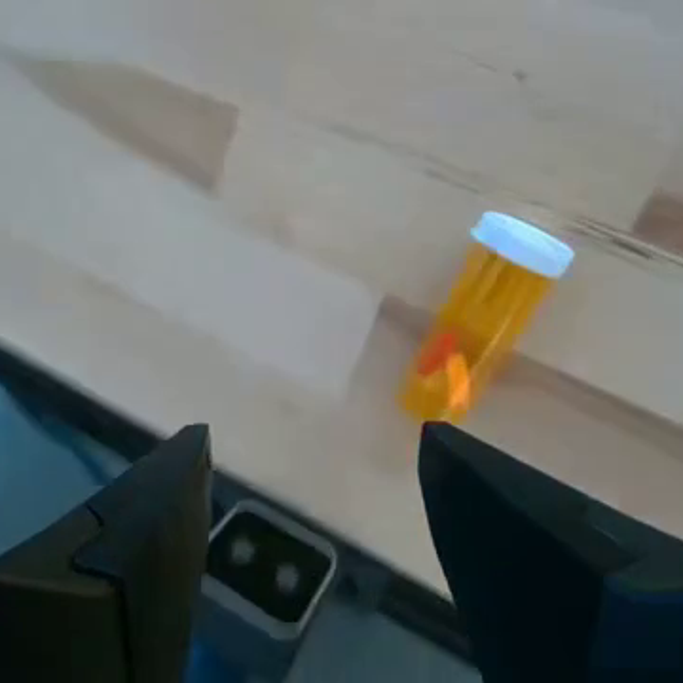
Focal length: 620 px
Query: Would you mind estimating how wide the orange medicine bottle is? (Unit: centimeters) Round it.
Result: 2
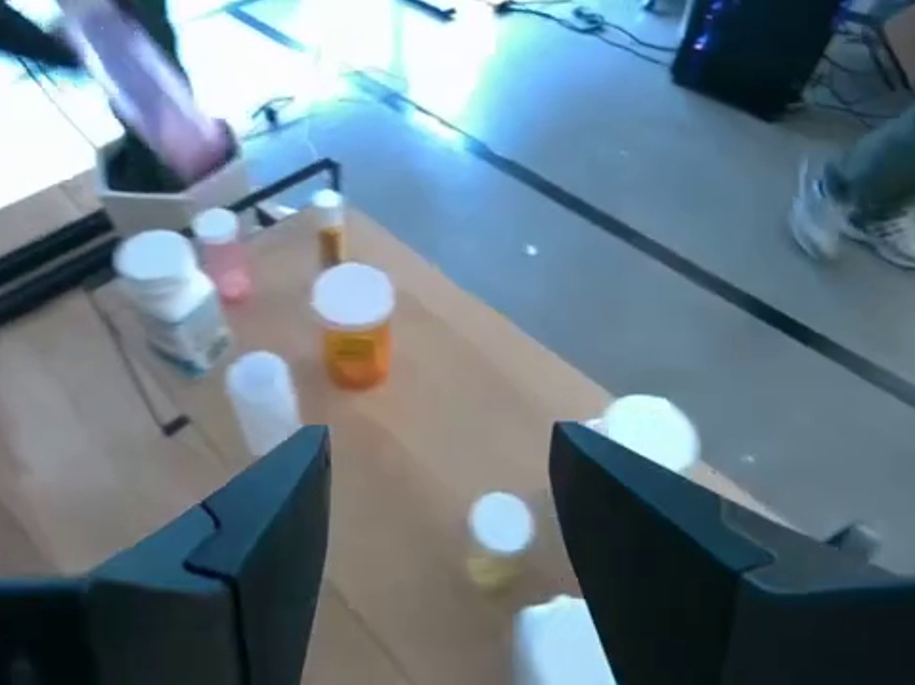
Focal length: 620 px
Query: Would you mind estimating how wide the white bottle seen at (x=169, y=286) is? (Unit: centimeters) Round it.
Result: 4
